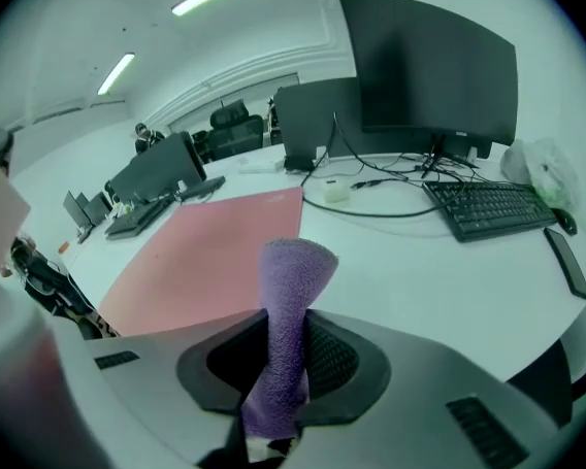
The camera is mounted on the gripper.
A string stretched from the spot at pixel column 292, row 209 to the spot at pixel column 330, row 135 would measure 0.308 m.
A string stretched from the spot at pixel column 282, row 198 to the spot at pixel column 282, row 233 would measure 0.123 m.
The photo places the spot at pixel column 386, row 158 at a depth of 0.441 m.
Measured from the camera, the spot at pixel column 292, row 209 is 0.312 m away.
Along the camera's viewing axis, the spot at pixel column 282, row 198 is 0.354 m out.
Going straight from the spot at pixel column 417, row 253 to the spot at pixel column 386, row 158 covers 0.406 m.
